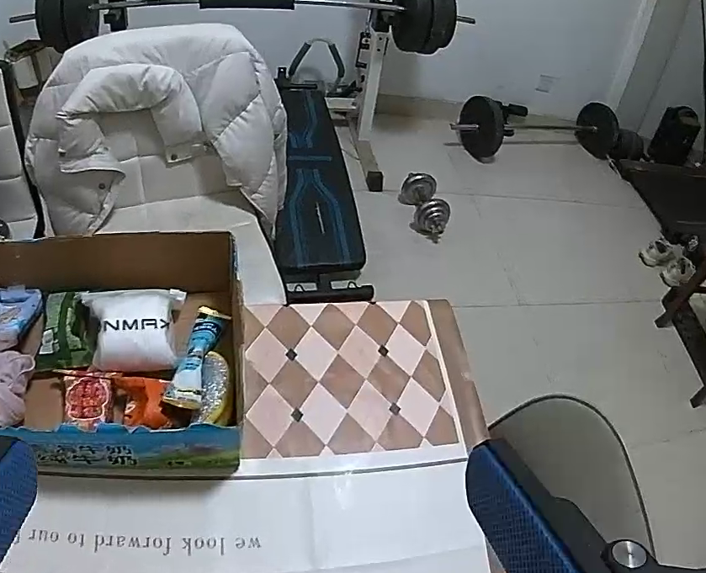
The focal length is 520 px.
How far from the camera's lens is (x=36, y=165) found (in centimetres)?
98.7

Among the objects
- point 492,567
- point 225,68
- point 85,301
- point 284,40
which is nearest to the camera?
point 492,567

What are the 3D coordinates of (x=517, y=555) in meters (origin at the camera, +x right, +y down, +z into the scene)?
(0.036, 0.053, 0.091)

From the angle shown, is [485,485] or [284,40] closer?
[485,485]

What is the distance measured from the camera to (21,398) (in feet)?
1.60

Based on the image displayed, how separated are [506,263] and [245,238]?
1.10 meters

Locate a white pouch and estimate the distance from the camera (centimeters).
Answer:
(132, 340), 53.7 centimeters

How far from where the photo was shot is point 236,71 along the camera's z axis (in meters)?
1.04

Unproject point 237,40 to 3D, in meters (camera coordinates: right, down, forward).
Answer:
(-0.231, -0.539, 1.024)

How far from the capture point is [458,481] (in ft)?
1.86

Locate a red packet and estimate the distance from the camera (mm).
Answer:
[87, 399], 501 mm

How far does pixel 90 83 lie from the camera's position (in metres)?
0.91

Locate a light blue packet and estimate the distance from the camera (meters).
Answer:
(7, 315), 0.526 meters

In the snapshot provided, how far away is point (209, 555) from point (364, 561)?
161 millimetres

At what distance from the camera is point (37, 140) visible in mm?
958

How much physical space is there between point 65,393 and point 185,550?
0.771ft

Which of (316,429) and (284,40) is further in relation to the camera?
(284,40)

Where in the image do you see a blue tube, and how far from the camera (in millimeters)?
[196, 356], 551 millimeters

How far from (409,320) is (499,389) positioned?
936 mm

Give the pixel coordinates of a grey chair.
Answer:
[565, 444]

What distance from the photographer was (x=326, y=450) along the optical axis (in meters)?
0.56

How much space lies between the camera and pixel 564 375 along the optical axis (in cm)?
160.0

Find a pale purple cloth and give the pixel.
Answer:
(7, 383)
